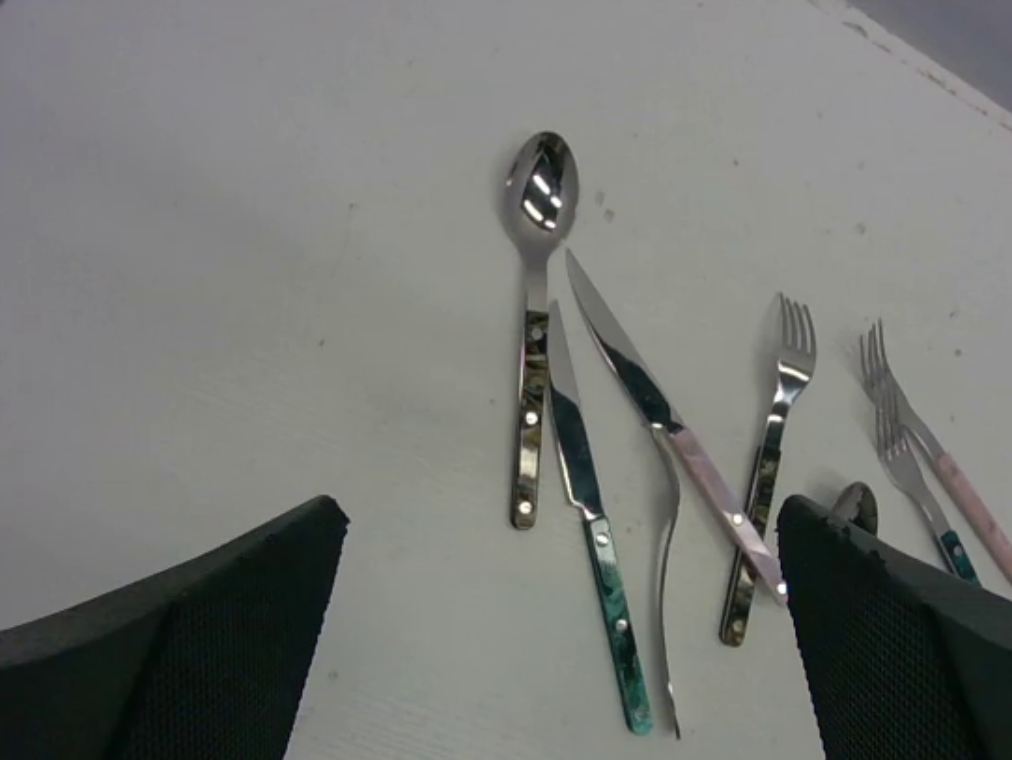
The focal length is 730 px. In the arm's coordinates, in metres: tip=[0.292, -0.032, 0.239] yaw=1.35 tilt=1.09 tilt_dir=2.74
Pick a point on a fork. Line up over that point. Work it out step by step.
Fork: pixel (796, 340)
Spot straight below the gripper: (423, 573)
Offset right in the image ≈ 0.210 m
Offset up in the image ≈ 0.137 m
Image right, in the arm's axes = (cos(yaw), sin(yaw)) = (cos(1.35), sin(1.35)) = (0.219, 0.976)
Image up, in the arm's axes = (-sin(yaw), cos(yaw)) = (-0.976, 0.219)
Move = offset right × image right + offset up × image up = 0.210 × (0.219, 0.976) + 0.137 × (-0.976, 0.219) = (-0.088, 0.235) m
Goal = tip + move = (0.292, -0.032) + (-0.088, 0.235) = (0.204, 0.203) m
Distance to move = √((-0.088)² + 0.235²) = 0.251 m
Lined up before moving (within 0.02 m)? 0.251 ≥ 0.02, so no
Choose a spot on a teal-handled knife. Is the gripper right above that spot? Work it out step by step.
Teal-handled knife: pixel (581, 480)
Spot straight below the gripper: (423, 573)
Offset right in the image ≈ 0.081 m
Offset up in the image ≈ 0.049 m
Image right, in the arm's axes = (cos(yaw), sin(yaw)) = (cos(1.35), sin(1.35)) = (0.219, 0.976)
Image up, in the arm's axes = (-sin(yaw), cos(yaw)) = (-0.976, 0.219)
Move = offset right × image right + offset up × image up = 0.081 × (0.219, 0.976) + 0.049 × (-0.976, 0.219) = (-0.030, 0.090) m
Goal = tip + move = (0.292, -0.032) + (-0.030, 0.090) = (0.262, 0.058) m
Distance to move = √((-0.030)² + 0.090²) = 0.095 m
Lined up (within 0.02 m)? 0.095 ≥ 0.02, so no
